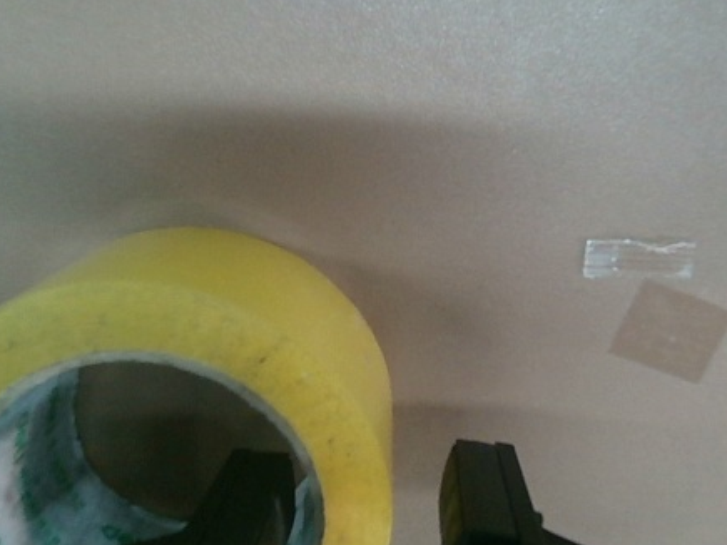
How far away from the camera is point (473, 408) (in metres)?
0.188

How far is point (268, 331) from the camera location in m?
0.129

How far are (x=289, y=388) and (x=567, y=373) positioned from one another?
90mm

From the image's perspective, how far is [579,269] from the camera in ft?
0.573

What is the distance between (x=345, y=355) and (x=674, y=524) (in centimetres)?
12.9

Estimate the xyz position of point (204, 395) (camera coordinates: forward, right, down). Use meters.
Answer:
(0.189, -0.045, 0.035)

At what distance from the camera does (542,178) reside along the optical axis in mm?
168

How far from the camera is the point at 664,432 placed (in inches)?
7.39

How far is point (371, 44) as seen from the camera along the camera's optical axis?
16.1cm

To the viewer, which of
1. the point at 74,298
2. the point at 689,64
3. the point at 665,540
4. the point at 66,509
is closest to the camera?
the point at 74,298

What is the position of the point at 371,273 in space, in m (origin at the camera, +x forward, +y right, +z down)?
(0.177, 0.003, 0.000)

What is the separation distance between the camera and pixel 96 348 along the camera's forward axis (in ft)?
0.420

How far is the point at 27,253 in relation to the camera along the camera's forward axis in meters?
0.180

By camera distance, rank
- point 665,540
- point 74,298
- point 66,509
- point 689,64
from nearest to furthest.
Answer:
1. point 74,298
2. point 689,64
3. point 66,509
4. point 665,540

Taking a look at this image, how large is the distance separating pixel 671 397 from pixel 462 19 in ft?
0.402

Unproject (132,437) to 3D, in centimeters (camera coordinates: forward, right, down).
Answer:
(19.4, -6.7, 4.8)

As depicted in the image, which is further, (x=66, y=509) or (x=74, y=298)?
(x=66, y=509)

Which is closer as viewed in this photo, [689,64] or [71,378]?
[689,64]

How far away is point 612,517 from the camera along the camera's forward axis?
0.197m

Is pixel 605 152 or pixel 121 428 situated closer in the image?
pixel 605 152

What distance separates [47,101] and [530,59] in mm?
122

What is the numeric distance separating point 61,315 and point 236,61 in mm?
76

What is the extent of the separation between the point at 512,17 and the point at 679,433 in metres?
0.130
